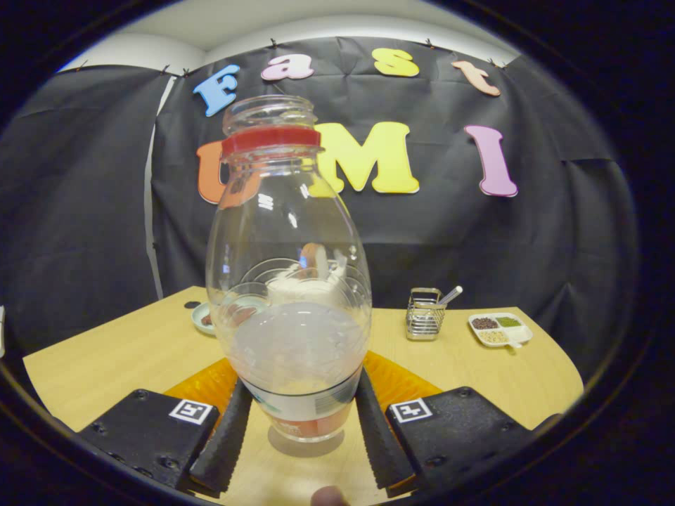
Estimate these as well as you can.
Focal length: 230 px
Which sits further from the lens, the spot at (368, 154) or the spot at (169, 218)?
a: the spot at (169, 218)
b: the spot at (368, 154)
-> a
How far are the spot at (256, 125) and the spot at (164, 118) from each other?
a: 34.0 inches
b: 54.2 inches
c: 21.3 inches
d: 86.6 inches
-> b
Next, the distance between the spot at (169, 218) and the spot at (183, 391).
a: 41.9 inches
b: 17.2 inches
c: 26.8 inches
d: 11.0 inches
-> a
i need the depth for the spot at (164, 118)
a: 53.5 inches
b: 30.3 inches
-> b
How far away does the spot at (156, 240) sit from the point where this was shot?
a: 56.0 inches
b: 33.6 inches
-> b
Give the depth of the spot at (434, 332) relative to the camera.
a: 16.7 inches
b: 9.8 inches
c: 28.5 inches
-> a
